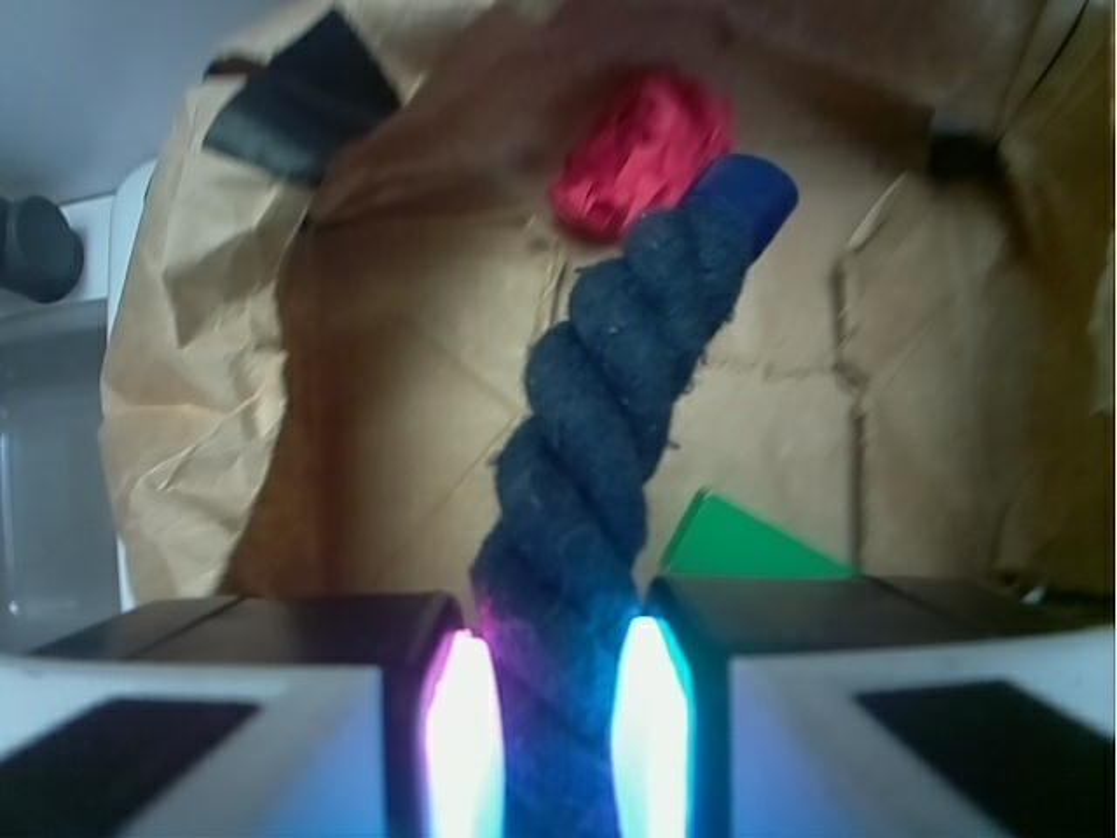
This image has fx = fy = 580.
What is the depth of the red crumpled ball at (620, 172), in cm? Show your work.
True size ≈ 6.3 cm
Opposite edges: (565, 228), (704, 89)
Size in pixels = sqrt((704 - 565)^2 + (228 - 89)^2) = 197 px
Distance = focal length * true size / size in pixels = 580 * 6.3 / 197 = 18.5 cm
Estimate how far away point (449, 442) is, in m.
0.208
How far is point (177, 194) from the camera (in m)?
0.105
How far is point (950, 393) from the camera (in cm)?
19.5
